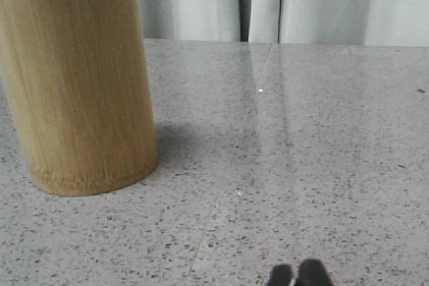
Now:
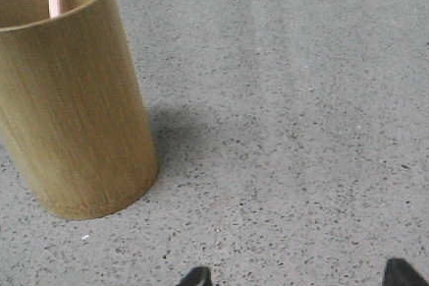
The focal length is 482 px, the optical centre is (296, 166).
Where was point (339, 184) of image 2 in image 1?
[336, 177]
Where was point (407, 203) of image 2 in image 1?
[405, 191]
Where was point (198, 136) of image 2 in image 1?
[199, 142]
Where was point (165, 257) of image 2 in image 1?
[157, 223]
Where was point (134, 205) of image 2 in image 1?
[129, 187]
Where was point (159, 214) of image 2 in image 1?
[154, 194]
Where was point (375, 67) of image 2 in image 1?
[370, 103]
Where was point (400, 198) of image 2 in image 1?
[397, 187]
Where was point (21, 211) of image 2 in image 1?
[15, 189]
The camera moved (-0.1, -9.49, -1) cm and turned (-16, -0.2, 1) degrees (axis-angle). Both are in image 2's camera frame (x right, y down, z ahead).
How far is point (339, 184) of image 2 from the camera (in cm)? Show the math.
Same point in image 1: (336, 177)
Lens distortion: small
With the camera's turn undone = (336, 177) rotated by (16, 0.2, -1) degrees = (338, 39)
Shift in y = 39 − 184 = -145 px
Pixels from centre = 39 − 166 = -127 px
Depth = (focal length × move down − pixels from centre × move ahead) ÷ shift = (482 × (-9.49) − (-127) × (-1)) ÷ (-145) = (-4574.18 − 127) ÷ (-145) = -4701.18 ÷ (-145) = 32.4 cm
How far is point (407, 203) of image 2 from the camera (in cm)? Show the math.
Same point in image 1: (405, 191)
Lens distortion: small
With the camera's turn undone = (405, 191) rotated by (16, 0.2, -1) degrees = (409, 52)
Shift in y = 52 − 203 = -151 px
Pixels from centre = 52 − 166 = -114 px
Depth = (focal length × move down − pixels from centre × move ahead) ÷ shift = (482 × (-9.49) − (-114) × (-1)) ÷ (-151) = (-4574.18 − 114) ÷ (-151) = -4688.18 ÷ (-151) = 31.0 cm
